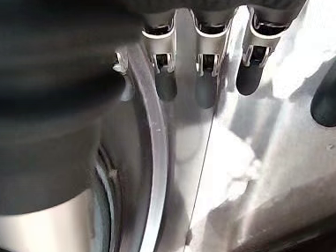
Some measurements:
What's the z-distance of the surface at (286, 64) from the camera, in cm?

49.5cm or so.

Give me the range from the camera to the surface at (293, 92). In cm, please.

The depth is 49.6cm.

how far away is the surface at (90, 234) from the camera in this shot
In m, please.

0.083m, roughly.

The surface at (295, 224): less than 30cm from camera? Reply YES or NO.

NO

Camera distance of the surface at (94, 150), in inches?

Around 2.8in.

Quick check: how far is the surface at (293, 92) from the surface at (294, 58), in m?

Around 0.056m.

